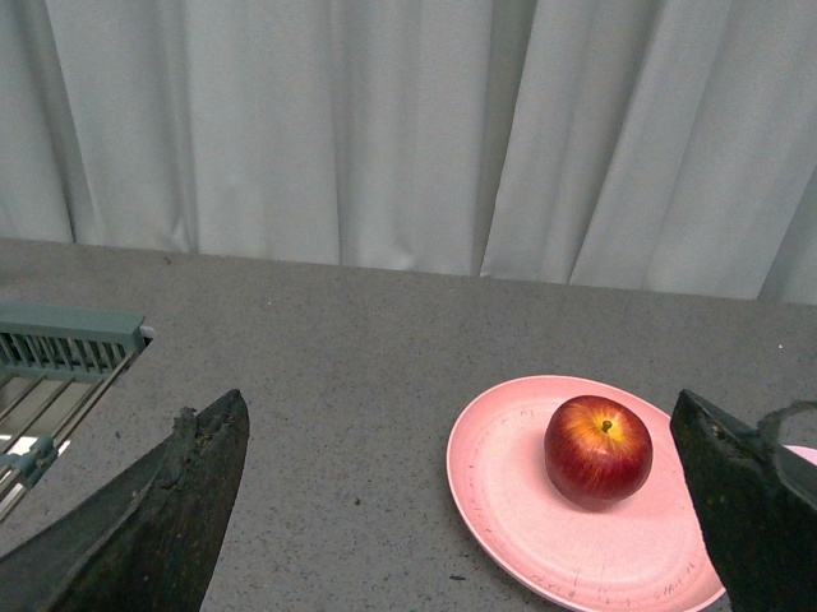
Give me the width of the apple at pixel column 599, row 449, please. About 80 millimeters.
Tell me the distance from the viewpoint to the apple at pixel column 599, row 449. 372 millimeters, roughly.
